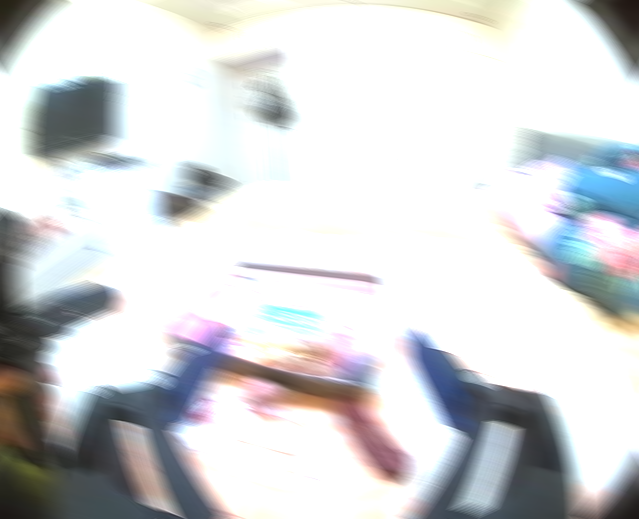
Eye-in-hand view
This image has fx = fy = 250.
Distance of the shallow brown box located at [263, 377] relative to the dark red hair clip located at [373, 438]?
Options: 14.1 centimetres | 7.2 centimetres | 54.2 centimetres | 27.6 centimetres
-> 14.1 centimetres
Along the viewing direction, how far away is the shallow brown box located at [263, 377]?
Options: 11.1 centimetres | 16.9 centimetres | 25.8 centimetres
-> 25.8 centimetres
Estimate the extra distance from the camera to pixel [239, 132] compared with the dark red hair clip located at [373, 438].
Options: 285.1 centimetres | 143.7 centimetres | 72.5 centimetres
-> 285.1 centimetres
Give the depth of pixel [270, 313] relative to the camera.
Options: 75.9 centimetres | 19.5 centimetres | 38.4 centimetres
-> 38.4 centimetres
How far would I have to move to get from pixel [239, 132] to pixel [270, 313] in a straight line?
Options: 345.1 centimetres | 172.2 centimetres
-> 345.1 centimetres
